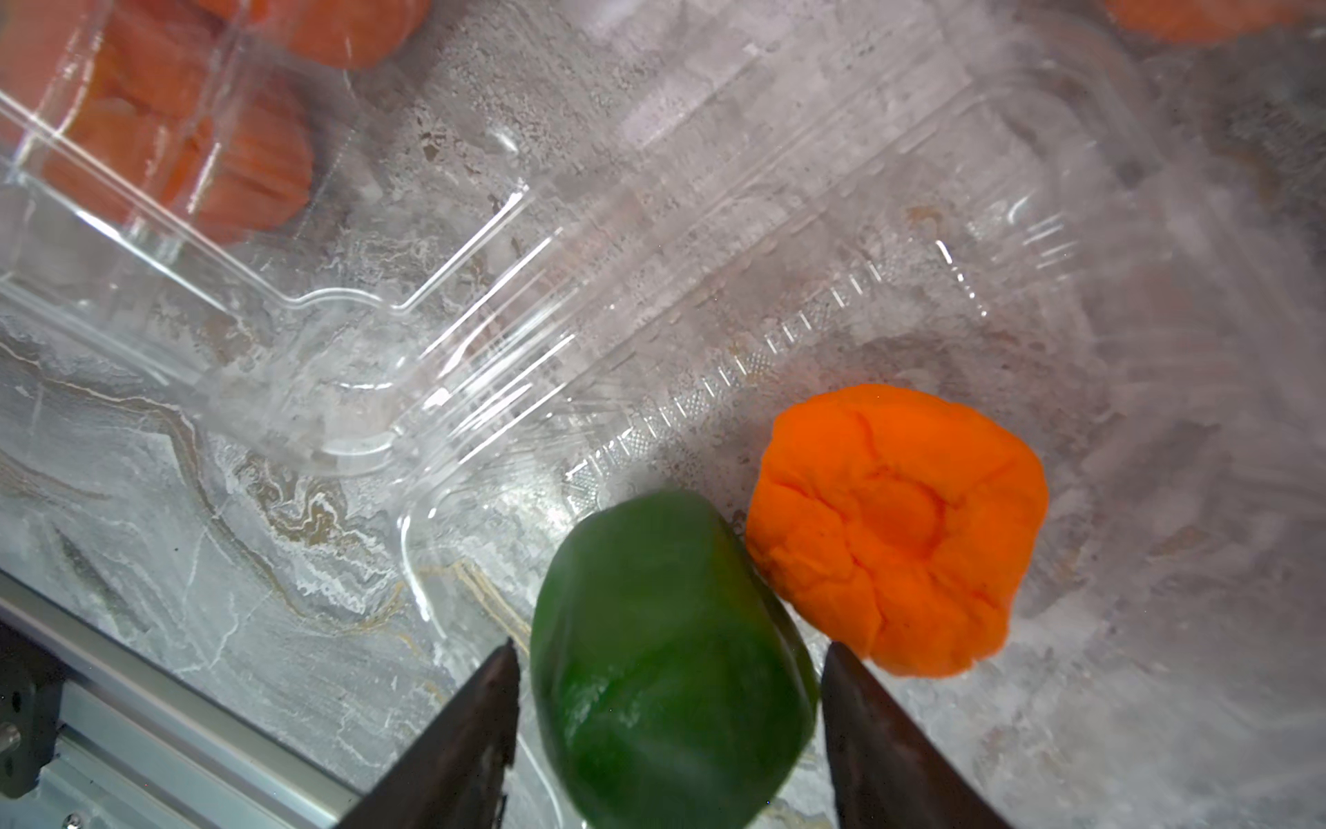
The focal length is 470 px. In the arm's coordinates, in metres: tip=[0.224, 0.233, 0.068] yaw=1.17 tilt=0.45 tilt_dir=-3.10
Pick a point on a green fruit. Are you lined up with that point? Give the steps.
Green fruit: at (670, 660)
Where the gripper would land: (666, 672)
Offset right in the picture ≈ 0.002 m
Offset up in the picture ≈ 0.005 m
Picture right, in the arm's axes = (cos(yaw), sin(yaw)) = (cos(1.17), sin(1.17)) = (0.390, 0.921)
Picture up, in the arm's axes = (-sin(yaw), cos(yaw)) = (-0.921, 0.390)
Move = offset right × picture right + offset up × picture up = 0.002 × (0.390, 0.921) + 0.005 × (-0.921, 0.390) = (-0.004, 0.004) m
Goal = tip + move = (0.224, 0.233) + (-0.004, 0.004) = (0.220, 0.237) m
Length of the move = √((-0.004)² + 0.004²) = 0.006 m
Lined up (within 0.02 m)? 0.006 < 0.02, so yes
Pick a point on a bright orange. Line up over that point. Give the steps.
Bright orange: at (900, 502)
Where the gripper would land: (666, 672)
Offset right in the picture ≈ 0.047 m
Offset up in the picture ≈ 0.032 m
Picture right, in the arm's axes = (cos(yaw), sin(yaw)) = (cos(1.17), sin(1.17)) = (0.390, 0.921)
Picture up, in the arm's axes = (-sin(yaw), cos(yaw)) = (-0.921, 0.390)
Move = offset right × picture right + offset up × picture up = 0.047 × (0.390, 0.921) + 0.032 × (-0.921, 0.390) = (-0.011, 0.056) m
Goal = tip + move = (0.224, 0.233) + (-0.011, 0.056) = (0.213, 0.289) m
Length of the move = √((-0.011)² + 0.056²) = 0.057 m
Lined up to begin with (within 0.02 m)? 0.057 ≥ 0.02, so no
